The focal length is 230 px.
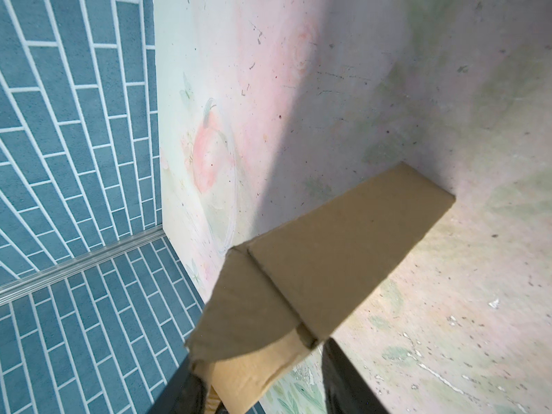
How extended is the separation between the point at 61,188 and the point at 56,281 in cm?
31.8

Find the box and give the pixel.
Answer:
(337,250)

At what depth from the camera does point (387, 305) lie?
0.216 meters

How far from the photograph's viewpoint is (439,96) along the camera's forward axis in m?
0.148

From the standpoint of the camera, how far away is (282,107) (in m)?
0.237

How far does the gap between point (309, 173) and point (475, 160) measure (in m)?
0.124

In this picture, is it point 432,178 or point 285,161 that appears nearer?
point 432,178

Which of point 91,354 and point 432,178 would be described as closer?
point 432,178

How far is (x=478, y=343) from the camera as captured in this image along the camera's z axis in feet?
0.559

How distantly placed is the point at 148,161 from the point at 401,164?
61.0cm

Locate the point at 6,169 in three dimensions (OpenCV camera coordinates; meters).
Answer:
(-0.496, -0.065, 0.402)

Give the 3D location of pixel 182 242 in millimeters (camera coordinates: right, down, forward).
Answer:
(-269, 97, 650)

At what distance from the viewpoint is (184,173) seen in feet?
1.584

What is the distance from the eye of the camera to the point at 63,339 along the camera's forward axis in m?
0.566

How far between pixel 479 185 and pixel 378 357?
18.6 cm

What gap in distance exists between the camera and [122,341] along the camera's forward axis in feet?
1.990

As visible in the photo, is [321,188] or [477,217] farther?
[321,188]

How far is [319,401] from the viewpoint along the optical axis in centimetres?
35.7
